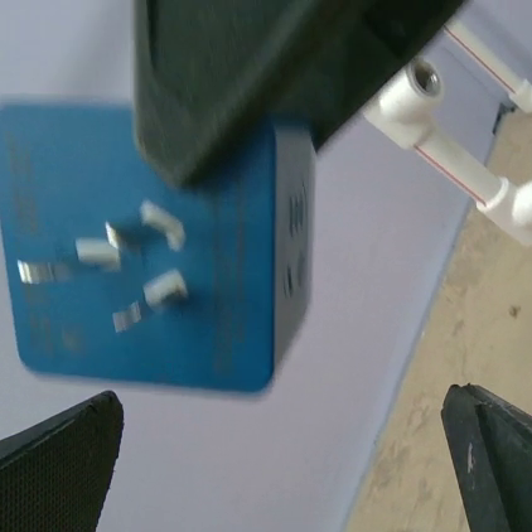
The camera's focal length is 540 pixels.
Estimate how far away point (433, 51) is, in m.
0.871
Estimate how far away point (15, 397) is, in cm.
56.1
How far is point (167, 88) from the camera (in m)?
0.096
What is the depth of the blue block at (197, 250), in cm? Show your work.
Real size: about 6.6 cm
Opposite edges: (1, 232), (310, 261)
Size in pixels = sqrt((310 - 1)^2 + (261 - 232)^2) = 310 px
Depth = focal length * real size / size in pixels = 540 * 6.6 / 310 = 11.5 cm
